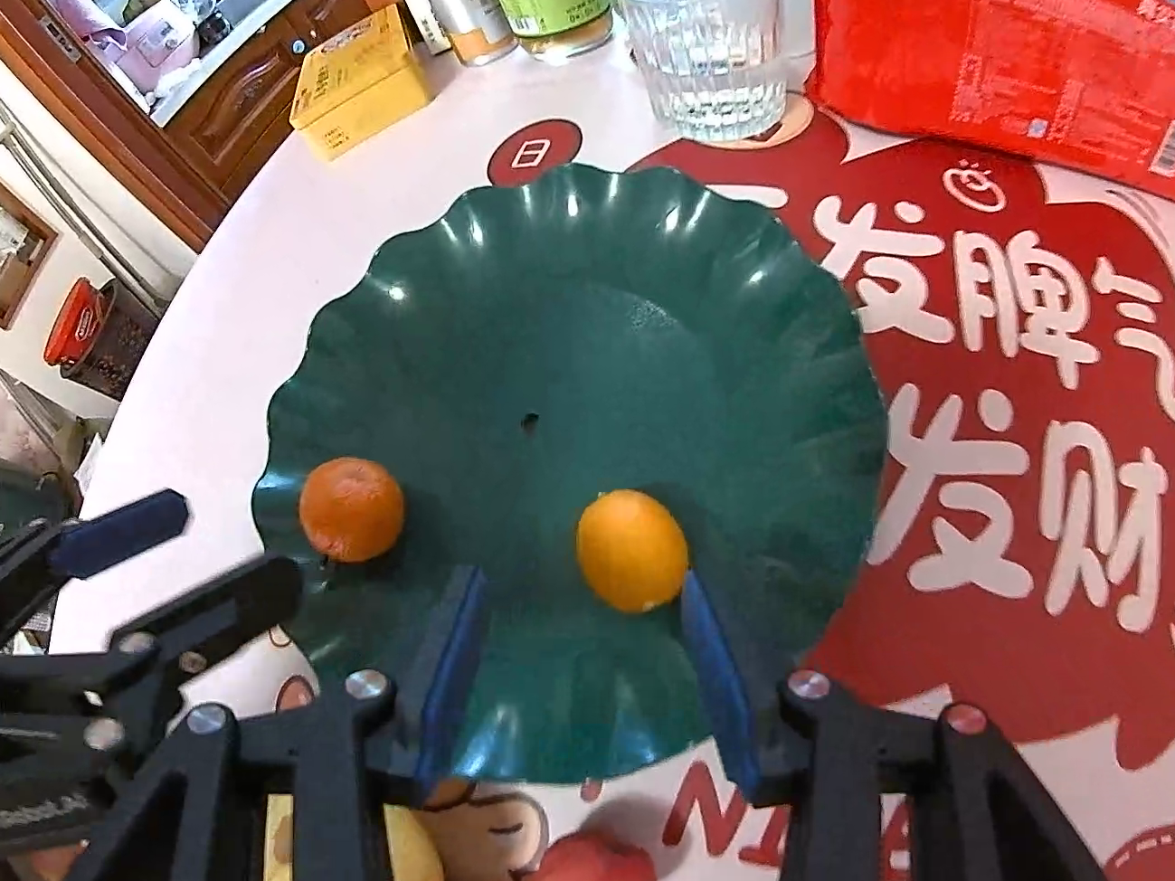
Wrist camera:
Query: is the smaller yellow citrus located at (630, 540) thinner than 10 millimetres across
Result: No.
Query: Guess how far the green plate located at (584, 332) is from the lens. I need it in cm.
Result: Roughly 21.5 centimetres.
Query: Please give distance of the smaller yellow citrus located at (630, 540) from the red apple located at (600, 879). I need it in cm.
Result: Roughly 10.1 centimetres.
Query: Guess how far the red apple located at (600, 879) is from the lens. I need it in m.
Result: Roughly 0.118 metres.
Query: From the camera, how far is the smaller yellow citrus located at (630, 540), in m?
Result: Roughly 0.153 metres.
